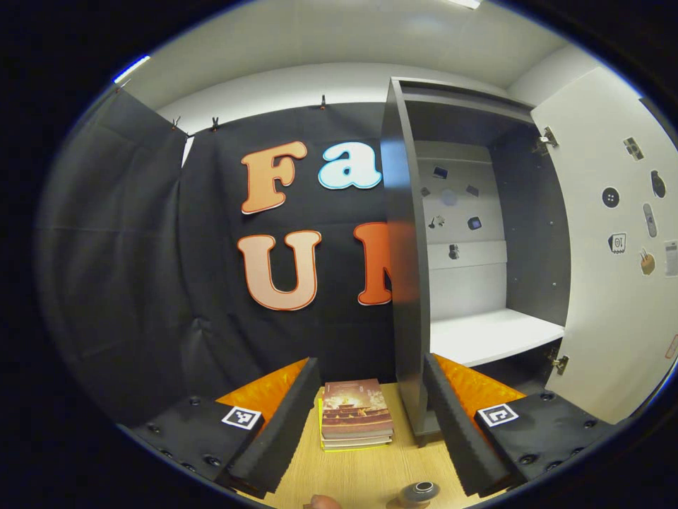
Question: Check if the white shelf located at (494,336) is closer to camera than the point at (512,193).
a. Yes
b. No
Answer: a

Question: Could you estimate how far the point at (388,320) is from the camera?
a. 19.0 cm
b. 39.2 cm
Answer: a

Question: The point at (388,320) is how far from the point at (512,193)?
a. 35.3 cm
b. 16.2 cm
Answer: b

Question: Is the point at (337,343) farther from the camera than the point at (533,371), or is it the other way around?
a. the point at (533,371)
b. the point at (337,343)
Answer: b

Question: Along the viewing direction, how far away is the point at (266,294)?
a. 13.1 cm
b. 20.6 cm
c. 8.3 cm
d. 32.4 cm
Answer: b

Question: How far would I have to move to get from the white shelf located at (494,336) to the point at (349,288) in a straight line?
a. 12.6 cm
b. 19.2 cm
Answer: a

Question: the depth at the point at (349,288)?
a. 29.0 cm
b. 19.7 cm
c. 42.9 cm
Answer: b

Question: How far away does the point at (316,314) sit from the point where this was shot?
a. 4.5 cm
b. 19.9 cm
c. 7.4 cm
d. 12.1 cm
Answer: b

